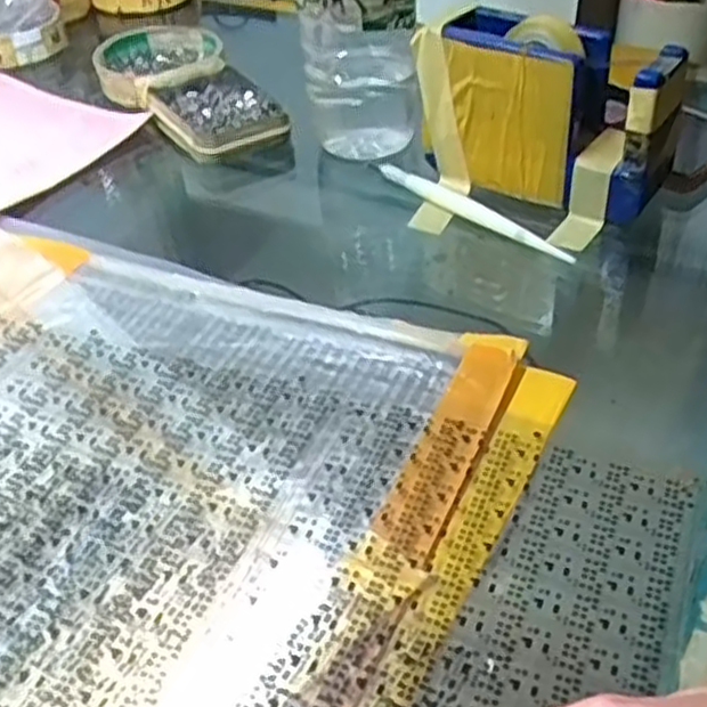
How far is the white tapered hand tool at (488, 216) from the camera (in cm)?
45.3
